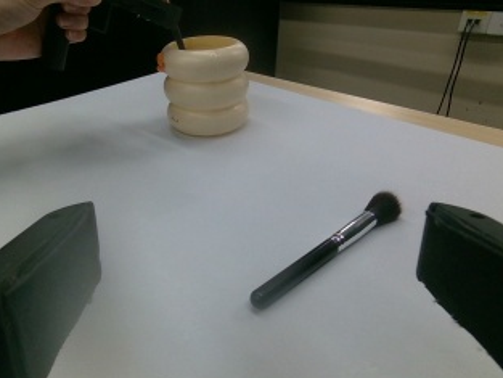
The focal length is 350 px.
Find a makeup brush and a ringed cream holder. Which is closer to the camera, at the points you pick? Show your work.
Makeup brush: at (380, 213), depth ≈ 26.7 cm
Ringed cream holder: at (206, 82), depth ≈ 37.9 cm
Compare the depths: 26.7 < 37.9
Answer: makeup brush
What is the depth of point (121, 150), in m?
0.402
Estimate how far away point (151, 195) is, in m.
0.321
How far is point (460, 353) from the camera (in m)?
0.183
